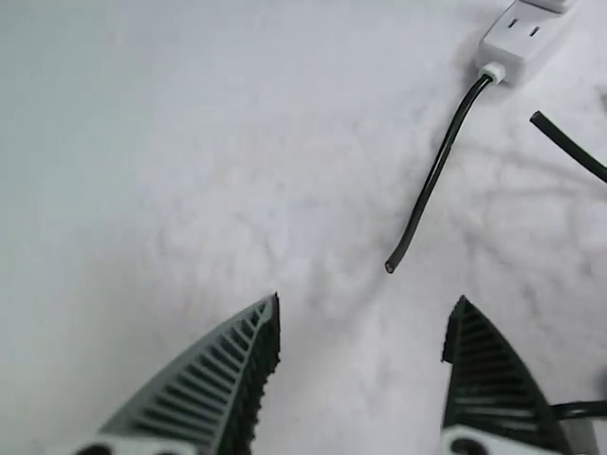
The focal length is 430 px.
Range to the lone socket at pixel (525, 32)?
=> 193 mm from the camera.
What distance separates the spot at (249, 391) from the camera?
=> Its depth is about 95 mm.
Tell me the distance between the lone socket at pixel (525, 32) and the spot at (249, 391).
=> Estimated: 193 mm.
Not the pixel distance, the real one: how far is the spot at (117, 237) from the spot at (560, 130)?
=> I get 202 mm.
So how far away from us is the spot at (255, 100) in this picture?
=> The camera is 223 mm from the spot at (255, 100).
Is the spot at (65, 428) nearer the camera than the spot at (403, 72), or is it the reverse?
=> The spot at (65, 428), I think.
Which has the larger distance to the camera, the spot at (117, 237) or the spot at (560, 130)?
=> The spot at (117, 237) is the farther one.
